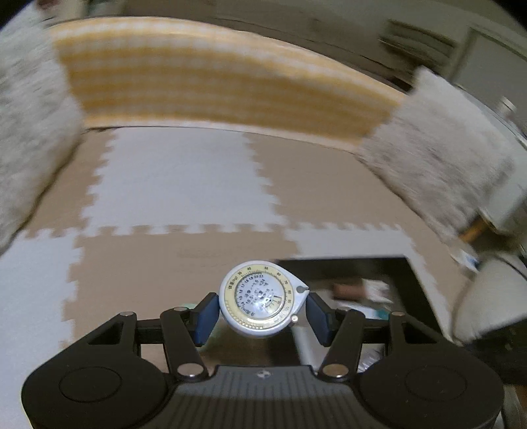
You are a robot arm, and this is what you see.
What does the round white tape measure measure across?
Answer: about 4.9 cm
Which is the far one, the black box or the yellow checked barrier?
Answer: the yellow checked barrier
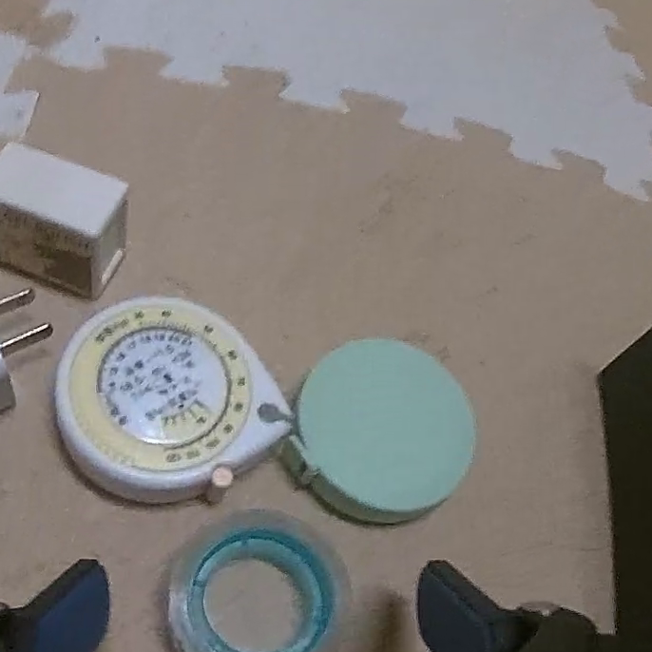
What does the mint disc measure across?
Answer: about 4.9 cm
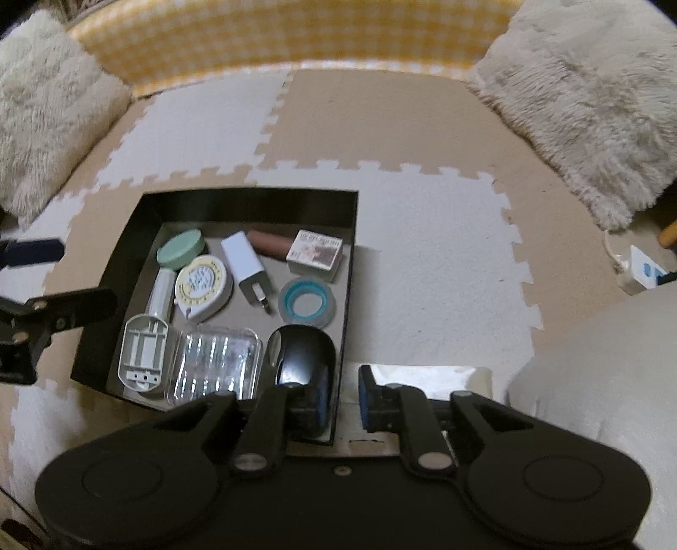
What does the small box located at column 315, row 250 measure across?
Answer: about 4.3 cm
